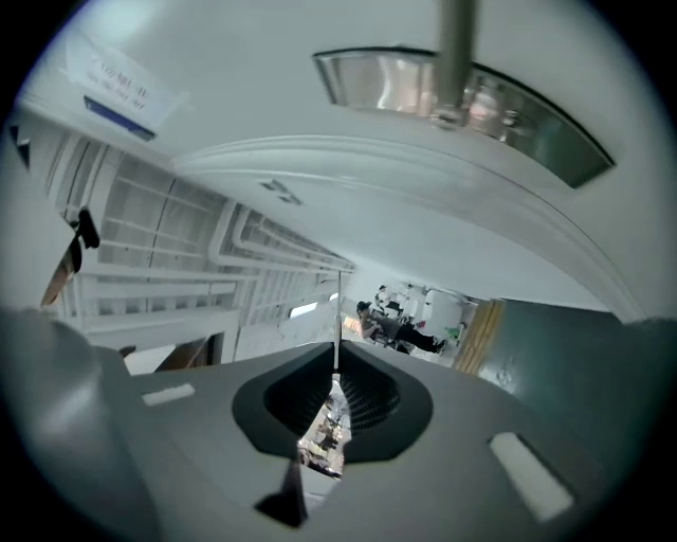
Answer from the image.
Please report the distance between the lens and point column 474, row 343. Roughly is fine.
I'd estimate 127 centimetres.
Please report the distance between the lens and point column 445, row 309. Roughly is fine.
I'd estimate 198 centimetres.
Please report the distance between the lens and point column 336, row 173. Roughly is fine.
I'd estimate 30 centimetres.
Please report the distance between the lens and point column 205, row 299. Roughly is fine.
I'd estimate 142 centimetres.
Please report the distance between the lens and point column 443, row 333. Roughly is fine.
I'd estimate 196 centimetres.
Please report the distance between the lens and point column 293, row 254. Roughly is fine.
I'd estimate 225 centimetres.
